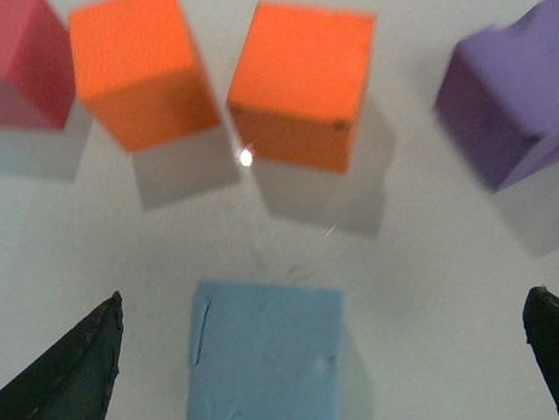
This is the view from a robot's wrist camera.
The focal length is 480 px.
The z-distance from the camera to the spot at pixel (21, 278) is 0.26 meters.
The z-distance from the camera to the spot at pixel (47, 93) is 0.26 meters.
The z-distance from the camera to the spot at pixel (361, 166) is 0.26 meters.
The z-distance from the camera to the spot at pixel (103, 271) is 0.26 meters.
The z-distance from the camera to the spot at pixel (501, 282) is 0.23 meters.
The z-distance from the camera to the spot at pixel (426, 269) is 0.24 meters.
